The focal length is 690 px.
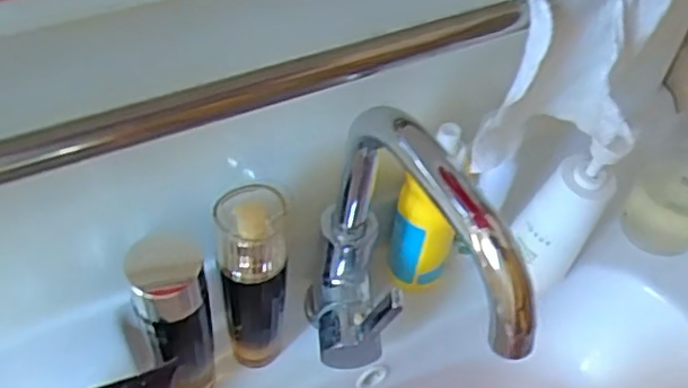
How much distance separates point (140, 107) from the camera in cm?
30.3

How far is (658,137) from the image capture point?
1.985 ft

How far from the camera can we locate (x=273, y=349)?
1.736 ft

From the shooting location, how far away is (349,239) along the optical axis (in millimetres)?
479

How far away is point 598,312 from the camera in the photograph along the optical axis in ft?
2.01

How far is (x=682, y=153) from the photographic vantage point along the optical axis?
0.61 metres

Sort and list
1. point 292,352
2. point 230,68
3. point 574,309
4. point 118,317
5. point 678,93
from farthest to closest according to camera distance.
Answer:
1. point 678,93
2. point 574,309
3. point 292,352
4. point 118,317
5. point 230,68

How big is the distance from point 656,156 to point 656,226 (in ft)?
0.23

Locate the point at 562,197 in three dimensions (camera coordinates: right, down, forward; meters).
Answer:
(0.167, 0.003, 0.526)

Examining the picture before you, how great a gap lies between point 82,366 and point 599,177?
396 millimetres

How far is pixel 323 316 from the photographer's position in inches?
19.44

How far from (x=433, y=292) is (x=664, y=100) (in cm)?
33.1

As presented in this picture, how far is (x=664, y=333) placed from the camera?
0.60 meters

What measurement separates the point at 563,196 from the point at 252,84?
296 mm

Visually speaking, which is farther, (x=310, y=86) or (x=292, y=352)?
(x=292, y=352)

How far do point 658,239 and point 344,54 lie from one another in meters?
0.43

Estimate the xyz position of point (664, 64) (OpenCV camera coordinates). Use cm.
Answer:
(31.7, -12.8, 68.1)

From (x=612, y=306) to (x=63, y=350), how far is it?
1.482 feet

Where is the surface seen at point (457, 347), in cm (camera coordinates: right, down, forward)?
(9.7, 13.2, 59.0)

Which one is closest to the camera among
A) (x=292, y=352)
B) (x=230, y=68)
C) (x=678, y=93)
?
(x=230, y=68)

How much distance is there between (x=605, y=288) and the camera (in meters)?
0.61

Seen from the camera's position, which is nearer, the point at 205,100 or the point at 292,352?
the point at 205,100
